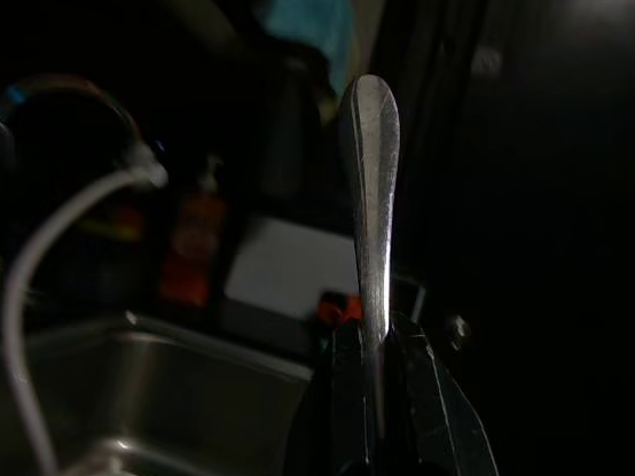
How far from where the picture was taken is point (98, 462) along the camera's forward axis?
647 millimetres

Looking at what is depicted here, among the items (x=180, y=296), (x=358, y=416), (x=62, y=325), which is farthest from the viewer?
(x=180, y=296)

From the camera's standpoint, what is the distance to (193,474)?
0.684 meters

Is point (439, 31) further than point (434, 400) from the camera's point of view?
Yes

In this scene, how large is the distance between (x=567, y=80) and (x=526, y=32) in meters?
0.123

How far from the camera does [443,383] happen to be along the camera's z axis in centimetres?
8.2

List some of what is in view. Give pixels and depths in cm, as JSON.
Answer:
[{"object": "slender metal utensil", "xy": [375, 202], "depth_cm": 10.9}]

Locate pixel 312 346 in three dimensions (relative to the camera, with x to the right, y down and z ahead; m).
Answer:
(-0.008, 0.182, 0.793)

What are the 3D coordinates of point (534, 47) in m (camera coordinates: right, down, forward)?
(0.418, -0.366, 0.874)

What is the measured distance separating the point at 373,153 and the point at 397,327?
4.2 cm

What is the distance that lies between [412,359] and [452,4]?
928 millimetres

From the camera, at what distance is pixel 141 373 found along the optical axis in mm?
696

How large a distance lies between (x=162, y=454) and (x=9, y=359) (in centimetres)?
36.2

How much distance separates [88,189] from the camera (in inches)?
20.21

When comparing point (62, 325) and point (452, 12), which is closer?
point (62, 325)

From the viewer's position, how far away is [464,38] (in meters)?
0.866

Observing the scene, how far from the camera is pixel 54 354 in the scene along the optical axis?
0.571 metres

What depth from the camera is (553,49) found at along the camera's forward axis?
2.863ft
